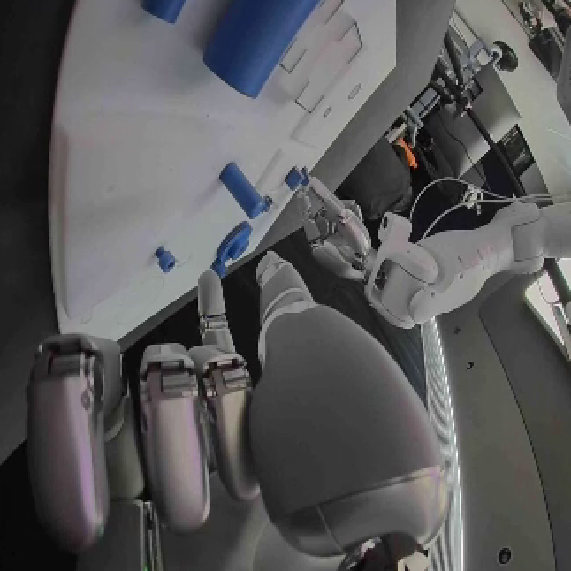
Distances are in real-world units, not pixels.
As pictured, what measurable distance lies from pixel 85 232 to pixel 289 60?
0.473ft

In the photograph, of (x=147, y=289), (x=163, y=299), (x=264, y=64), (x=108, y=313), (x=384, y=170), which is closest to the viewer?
(x=264, y=64)

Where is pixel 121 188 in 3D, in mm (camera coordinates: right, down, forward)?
(-82, -42, 100)

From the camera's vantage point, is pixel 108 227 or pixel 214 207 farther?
pixel 214 207

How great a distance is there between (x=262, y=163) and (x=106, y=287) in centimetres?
17.5

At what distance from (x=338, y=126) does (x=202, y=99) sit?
25.8cm

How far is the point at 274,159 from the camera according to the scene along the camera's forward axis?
0.26 m

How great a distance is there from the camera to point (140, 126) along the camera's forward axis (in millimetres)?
94

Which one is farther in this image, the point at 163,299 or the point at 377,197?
the point at 377,197

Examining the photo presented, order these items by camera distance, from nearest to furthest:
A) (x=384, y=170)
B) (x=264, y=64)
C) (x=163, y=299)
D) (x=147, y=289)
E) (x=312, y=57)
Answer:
(x=264, y=64) < (x=312, y=57) < (x=147, y=289) < (x=163, y=299) < (x=384, y=170)

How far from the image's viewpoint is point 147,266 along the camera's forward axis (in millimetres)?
164

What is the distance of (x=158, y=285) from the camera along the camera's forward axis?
0.765 feet

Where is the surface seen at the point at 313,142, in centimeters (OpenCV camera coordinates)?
(3.8, -15.2, 29.6)

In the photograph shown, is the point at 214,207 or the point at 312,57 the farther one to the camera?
the point at 214,207

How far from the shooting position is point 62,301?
0.11 metres

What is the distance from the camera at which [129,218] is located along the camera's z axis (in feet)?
0.39

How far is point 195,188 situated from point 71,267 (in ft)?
0.30

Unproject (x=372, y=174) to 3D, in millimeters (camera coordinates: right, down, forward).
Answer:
(574, -600, 1484)

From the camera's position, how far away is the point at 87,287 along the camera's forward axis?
0.377ft

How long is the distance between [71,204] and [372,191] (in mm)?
1671

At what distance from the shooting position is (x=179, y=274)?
26.3 centimetres

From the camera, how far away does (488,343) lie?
1.90m

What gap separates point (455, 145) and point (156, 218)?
71.71 inches
